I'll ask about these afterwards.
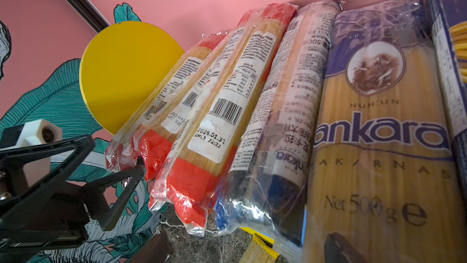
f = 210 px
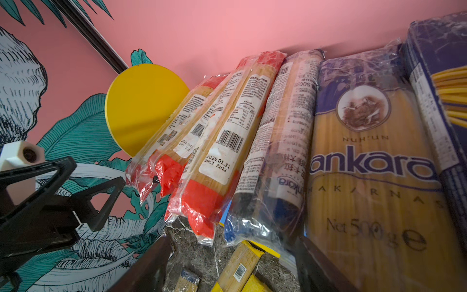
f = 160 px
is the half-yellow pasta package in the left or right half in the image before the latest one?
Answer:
Right.
